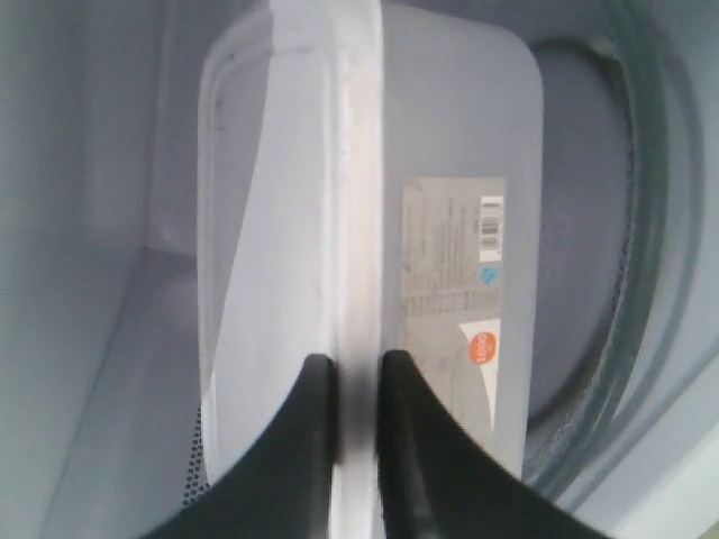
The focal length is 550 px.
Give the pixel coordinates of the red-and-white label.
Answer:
(454, 270)

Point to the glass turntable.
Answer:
[630, 225]

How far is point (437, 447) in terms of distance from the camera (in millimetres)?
79

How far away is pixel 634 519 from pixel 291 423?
0.422ft

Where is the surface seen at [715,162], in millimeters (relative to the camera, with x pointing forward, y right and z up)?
(148, 94, 22)

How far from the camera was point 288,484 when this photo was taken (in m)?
0.071

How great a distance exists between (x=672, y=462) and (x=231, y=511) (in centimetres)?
13.5

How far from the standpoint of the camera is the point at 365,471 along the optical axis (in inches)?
3.94

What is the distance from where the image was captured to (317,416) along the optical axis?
0.088 m

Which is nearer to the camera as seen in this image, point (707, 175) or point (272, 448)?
point (272, 448)

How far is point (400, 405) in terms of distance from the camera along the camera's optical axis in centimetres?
9.0

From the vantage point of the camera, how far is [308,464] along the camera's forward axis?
76 millimetres

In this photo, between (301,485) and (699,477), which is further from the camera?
(699,477)

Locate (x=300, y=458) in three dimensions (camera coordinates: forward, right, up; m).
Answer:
(0.077, -0.008, -0.029)

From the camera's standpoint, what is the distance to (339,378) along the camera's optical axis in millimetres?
103

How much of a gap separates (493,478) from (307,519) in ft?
0.081

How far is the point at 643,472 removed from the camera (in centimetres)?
15.9

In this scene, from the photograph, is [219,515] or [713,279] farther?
[713,279]
